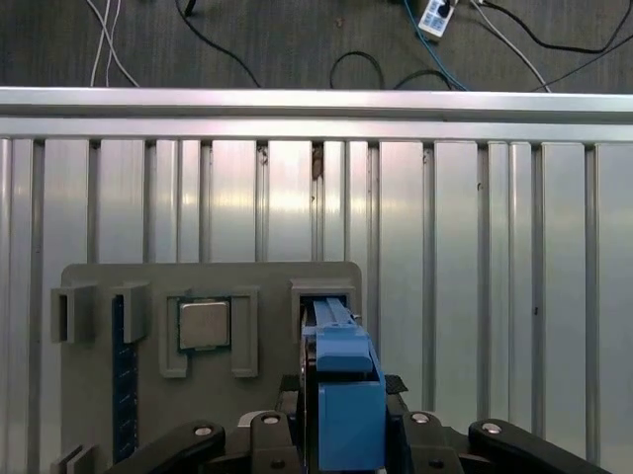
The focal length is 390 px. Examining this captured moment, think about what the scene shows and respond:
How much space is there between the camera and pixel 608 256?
0.284 metres

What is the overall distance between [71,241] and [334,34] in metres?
1.084

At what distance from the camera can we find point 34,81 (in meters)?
1.134

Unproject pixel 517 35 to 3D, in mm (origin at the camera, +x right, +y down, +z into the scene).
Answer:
(610, -619, 1162)

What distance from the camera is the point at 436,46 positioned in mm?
1149

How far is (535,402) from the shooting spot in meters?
0.284

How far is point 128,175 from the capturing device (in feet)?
0.916

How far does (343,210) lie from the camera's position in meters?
0.282

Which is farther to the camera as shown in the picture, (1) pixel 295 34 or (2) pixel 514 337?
(1) pixel 295 34

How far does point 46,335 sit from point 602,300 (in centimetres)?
40.1

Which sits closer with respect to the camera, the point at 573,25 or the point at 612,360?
the point at 612,360

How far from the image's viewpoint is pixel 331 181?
0.924 feet

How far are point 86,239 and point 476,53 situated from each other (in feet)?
4.002

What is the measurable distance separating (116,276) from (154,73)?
1065mm

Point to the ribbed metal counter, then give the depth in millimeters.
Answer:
(474, 248), 283 millimeters

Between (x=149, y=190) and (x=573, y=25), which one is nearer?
(x=149, y=190)

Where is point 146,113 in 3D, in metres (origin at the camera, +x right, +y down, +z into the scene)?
(-0.122, -0.094, 0.285)

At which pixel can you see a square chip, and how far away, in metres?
(204, 323), 0.259 metres

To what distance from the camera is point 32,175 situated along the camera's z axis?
278 millimetres
